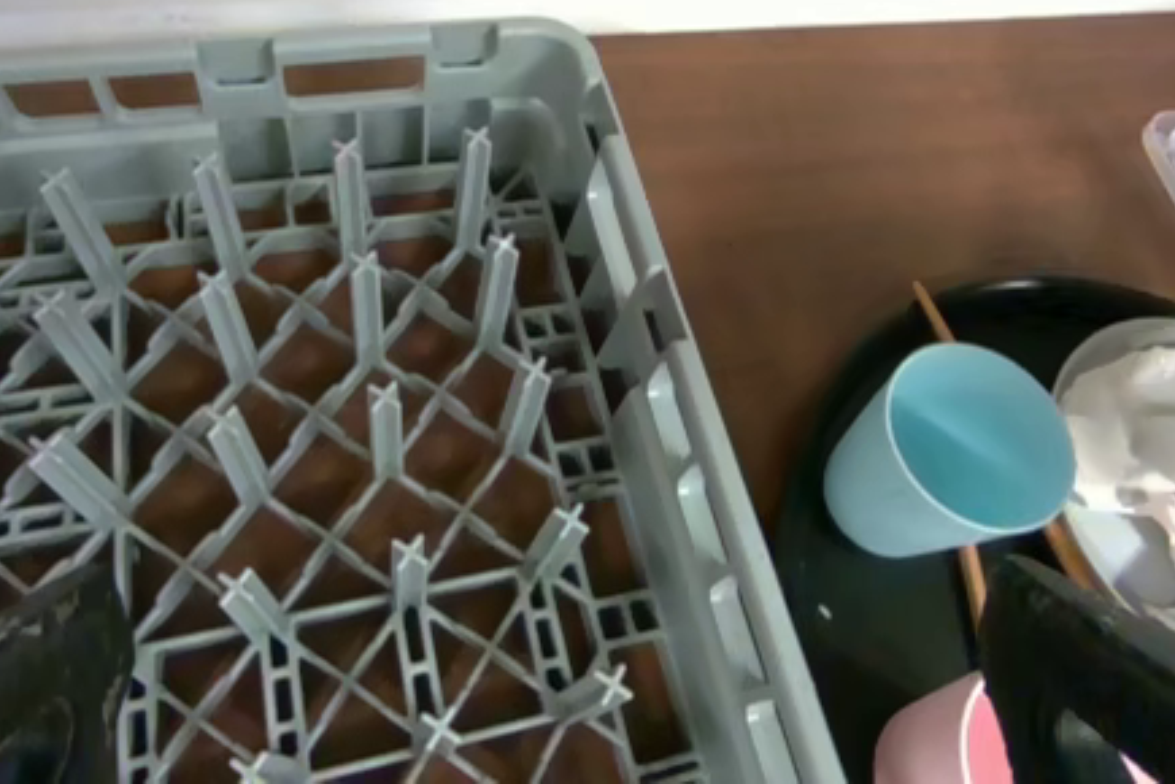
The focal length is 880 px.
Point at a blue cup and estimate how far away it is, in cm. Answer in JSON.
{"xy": [954, 447], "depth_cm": 36.6}
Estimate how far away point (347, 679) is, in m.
0.33
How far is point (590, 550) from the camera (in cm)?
37.0
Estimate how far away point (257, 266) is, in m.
0.41
